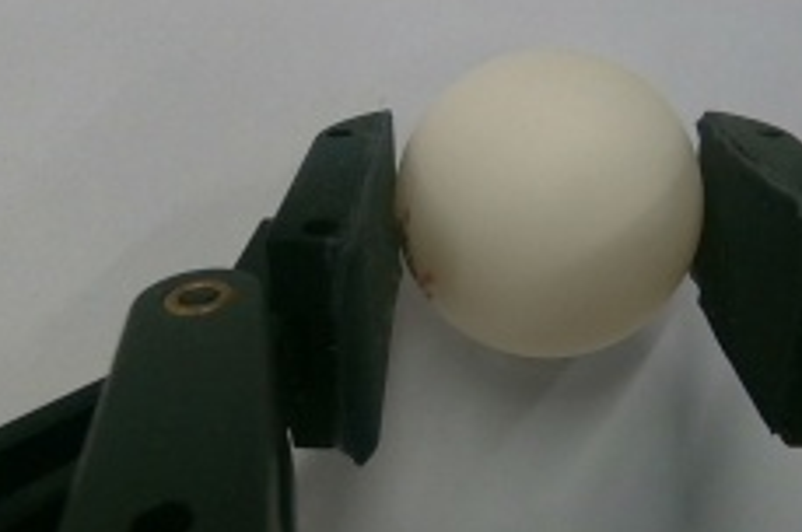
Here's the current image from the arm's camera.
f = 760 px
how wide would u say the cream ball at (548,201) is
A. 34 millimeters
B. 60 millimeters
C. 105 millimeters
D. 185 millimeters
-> A
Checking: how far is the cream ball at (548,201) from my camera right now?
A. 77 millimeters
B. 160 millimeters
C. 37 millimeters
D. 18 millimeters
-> A
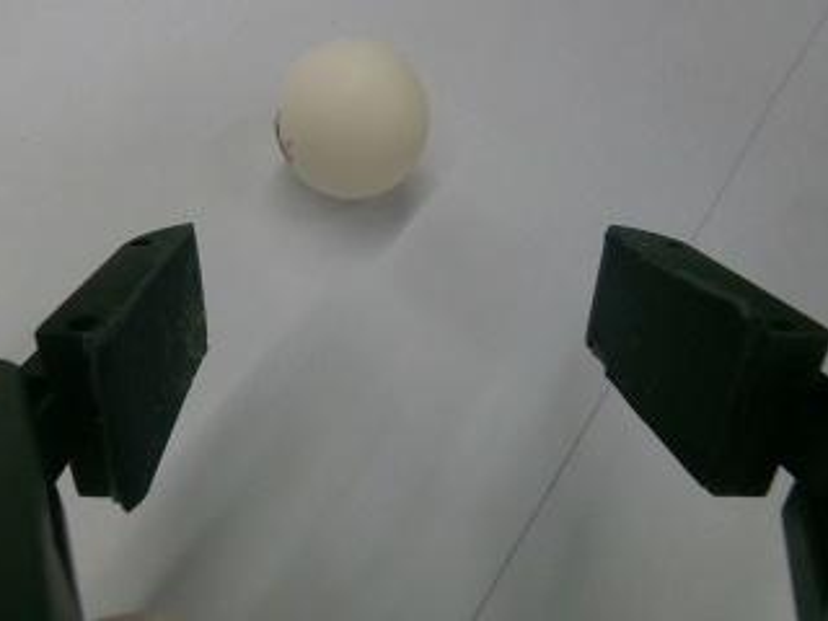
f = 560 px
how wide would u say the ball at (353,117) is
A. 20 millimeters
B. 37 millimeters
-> B
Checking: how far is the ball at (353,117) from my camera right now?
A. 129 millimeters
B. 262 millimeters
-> A
